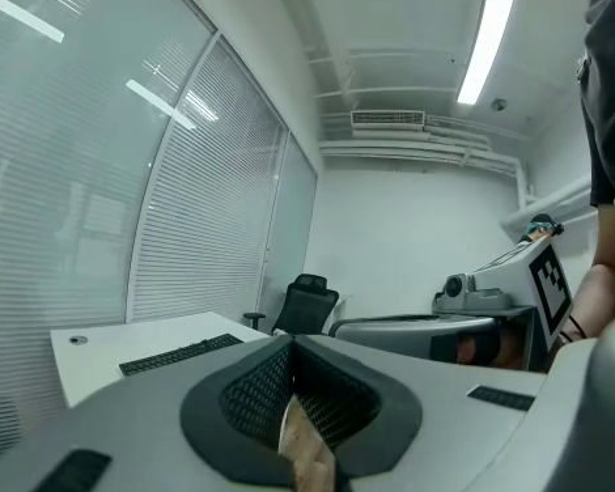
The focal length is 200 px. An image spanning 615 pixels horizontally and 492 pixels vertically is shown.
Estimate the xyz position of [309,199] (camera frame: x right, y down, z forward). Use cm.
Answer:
(2.7, -55.1, 229.7)

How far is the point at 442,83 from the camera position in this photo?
1488 millimetres

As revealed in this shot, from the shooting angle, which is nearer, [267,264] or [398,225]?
[267,264]

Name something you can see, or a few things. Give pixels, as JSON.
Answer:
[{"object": "keyboard", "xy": [179, 355]}]

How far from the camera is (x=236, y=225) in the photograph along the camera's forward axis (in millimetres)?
1183

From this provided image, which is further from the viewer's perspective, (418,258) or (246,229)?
(418,258)

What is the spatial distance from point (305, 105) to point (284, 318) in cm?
208.7

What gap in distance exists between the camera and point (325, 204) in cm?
250.4

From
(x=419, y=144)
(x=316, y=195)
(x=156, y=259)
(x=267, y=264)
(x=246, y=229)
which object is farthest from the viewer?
(x=316, y=195)

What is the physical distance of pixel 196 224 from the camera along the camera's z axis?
0.895 m

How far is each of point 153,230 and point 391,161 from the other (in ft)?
8.786

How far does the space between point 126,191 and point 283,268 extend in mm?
1490

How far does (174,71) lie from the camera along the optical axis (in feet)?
1.844

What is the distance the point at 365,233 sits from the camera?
236.9 centimetres

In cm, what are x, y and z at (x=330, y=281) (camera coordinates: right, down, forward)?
(28.2, 44.0, 239.0)

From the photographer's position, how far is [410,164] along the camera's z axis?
2346mm

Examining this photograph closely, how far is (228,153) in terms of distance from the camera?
1.016 meters

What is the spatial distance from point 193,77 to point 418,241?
2537mm
